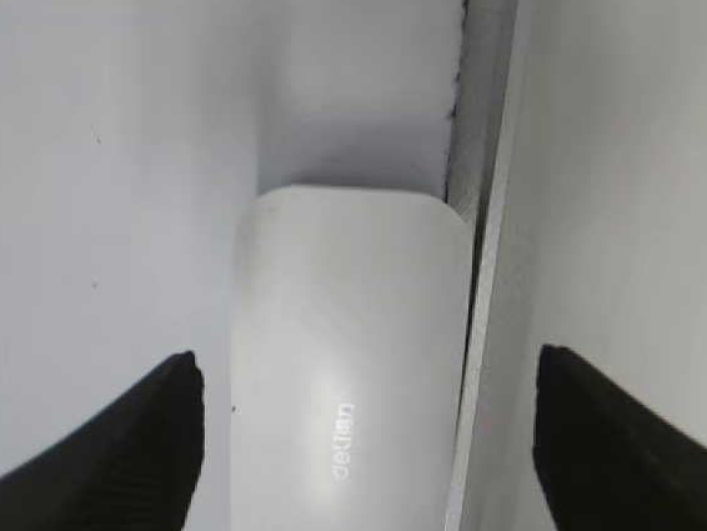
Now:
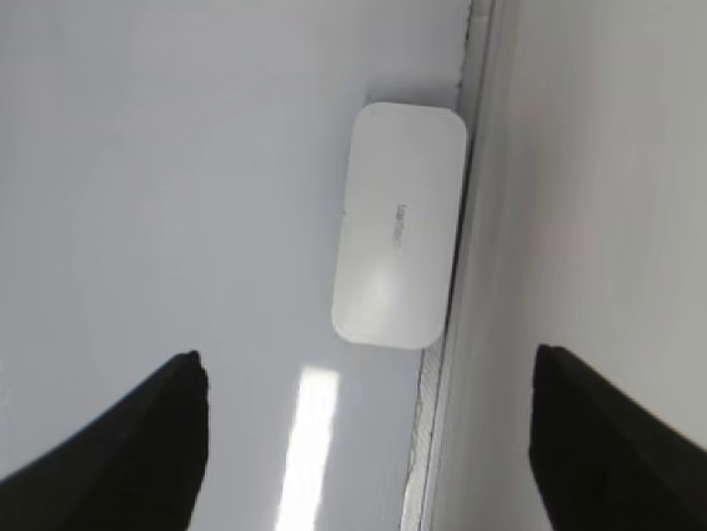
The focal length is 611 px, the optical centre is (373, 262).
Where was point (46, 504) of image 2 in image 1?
on the gripper
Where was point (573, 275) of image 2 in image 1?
hidden
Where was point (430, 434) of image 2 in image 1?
out of view
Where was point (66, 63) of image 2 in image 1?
out of view
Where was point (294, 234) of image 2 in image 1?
hidden
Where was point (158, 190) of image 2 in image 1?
out of view
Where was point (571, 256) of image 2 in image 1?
hidden
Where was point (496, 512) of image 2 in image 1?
out of view
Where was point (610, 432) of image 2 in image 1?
on the gripper
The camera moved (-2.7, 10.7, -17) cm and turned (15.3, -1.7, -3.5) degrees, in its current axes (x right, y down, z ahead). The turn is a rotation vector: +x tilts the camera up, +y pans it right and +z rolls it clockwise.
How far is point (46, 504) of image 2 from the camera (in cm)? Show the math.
Match in image 1: it moves with the camera, so can't triangulate
Depth by eye ~ 7.0 cm
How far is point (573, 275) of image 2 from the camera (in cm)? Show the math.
Match in image 1: hidden, so can't triangulate
Depth by eye ~ 35.7 cm
